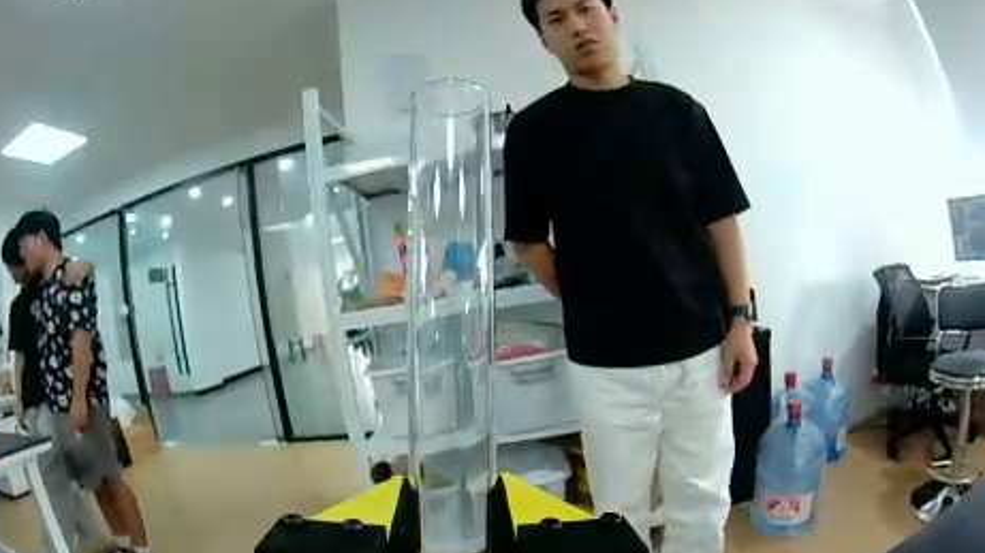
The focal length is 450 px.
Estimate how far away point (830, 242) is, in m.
1.61
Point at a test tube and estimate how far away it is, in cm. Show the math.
Position in the image: (447, 144)
Endpoints: (408, 420), (489, 419)
Size in the image = sqrt((489 - 408)^2 + (420 - 419)^2) = 81 px
True size: about 1.9 cm
Depth = focal length * true size / size in the image = 450 * 1.9 / 81 = 10.6 cm
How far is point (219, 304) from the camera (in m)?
3.56
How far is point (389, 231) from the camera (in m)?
1.78
